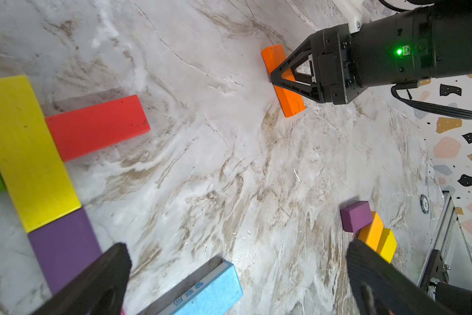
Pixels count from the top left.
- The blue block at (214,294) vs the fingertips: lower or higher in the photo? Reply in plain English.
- In the photo, the blue block at (214,294) appears lower than the fingertips.
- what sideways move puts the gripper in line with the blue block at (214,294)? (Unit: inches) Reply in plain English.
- To line the gripper up with the blue block at (214,294), it needs to move 0.8 in to the left.
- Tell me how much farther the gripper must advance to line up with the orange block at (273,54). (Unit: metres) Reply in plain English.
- To be level with the orange block at (273,54), the gripper must still advance 0.226 m.
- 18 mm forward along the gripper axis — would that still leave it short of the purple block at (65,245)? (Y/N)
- Y
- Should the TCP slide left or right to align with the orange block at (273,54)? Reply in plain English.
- The lateral correction needed for the orange block at (273,54) is to the right.
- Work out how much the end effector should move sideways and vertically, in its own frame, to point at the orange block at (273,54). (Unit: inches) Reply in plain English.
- Aligning the claw with the orange block at (273,54) in the tool frame takes 1.8 in to the right and 1.6 in up.
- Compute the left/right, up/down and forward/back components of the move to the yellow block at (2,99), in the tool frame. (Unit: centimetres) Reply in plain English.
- The fingertips will meet the yellow block at (2,99) after a gripper-frame move of 14.3 cm to the left, 4.2 cm up and 6.4 cm forward.
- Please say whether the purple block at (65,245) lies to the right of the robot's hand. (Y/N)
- N
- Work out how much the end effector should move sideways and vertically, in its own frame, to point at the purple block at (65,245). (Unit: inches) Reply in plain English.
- To line the gripper up with the purple block at (65,245) in its own frame, it should move 4.2 in to the left and 1.4 in down.
